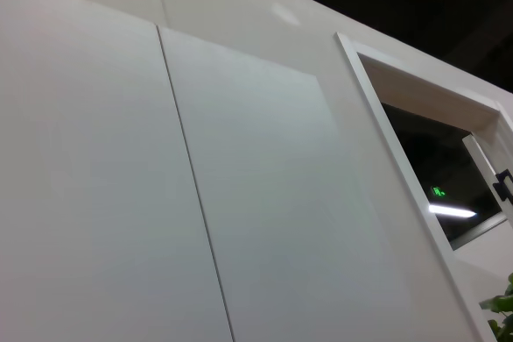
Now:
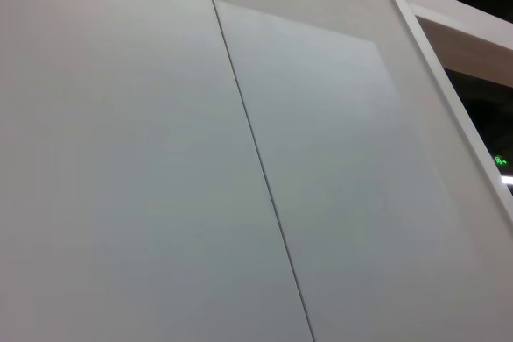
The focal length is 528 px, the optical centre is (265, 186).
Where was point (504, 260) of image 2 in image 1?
[429, 289]
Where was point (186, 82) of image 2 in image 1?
[124, 104]
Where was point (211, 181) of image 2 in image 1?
[143, 202]
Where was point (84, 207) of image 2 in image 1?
[6, 225]
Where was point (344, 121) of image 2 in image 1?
[282, 149]
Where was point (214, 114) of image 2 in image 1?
[151, 136]
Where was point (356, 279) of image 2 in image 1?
[285, 304]
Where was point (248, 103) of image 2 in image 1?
[186, 127]
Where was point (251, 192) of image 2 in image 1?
[184, 215]
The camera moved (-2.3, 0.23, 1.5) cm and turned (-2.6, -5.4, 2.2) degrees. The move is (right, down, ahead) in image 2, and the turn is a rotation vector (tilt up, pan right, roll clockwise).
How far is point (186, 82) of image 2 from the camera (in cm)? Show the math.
In image 1: (124, 104)
Lens distortion: small
Without the rotation = (124, 104) rotated by (2.6, 5.4, -2.2) degrees = (172, 86)
Disparity in x = 172 − 186 = -14 px
Pixels from centre = 172 − 265 = -93 px
Depth = (focal length × move right − pixels from centre × move ahead) / disparity = (528 × (-2.3) − (-93) × 1.5) / (-14) = (-1214.4 − (-139.5)) / (-14) = -1074.9 / (-14) = 76.8 cm
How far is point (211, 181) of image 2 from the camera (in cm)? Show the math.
In image 1: (143, 202)
Lens distortion: small
Without the rotation = (143, 202) rotated by (2.6, 5.4, -2.2) degrees = (195, 182)
Disparity in x = 195 − 211 = -16 px
Pixels from centre = 195 − 265 = -70 px
Depth = (focal length × move right − pixels from centre × move ahead) / disparity = (528 × (-2.3) − (-70) × 1.5) / (-16) = (-1214.4 − (-105)) / (-16) = -1109.4 / (-16) = 69.3 cm
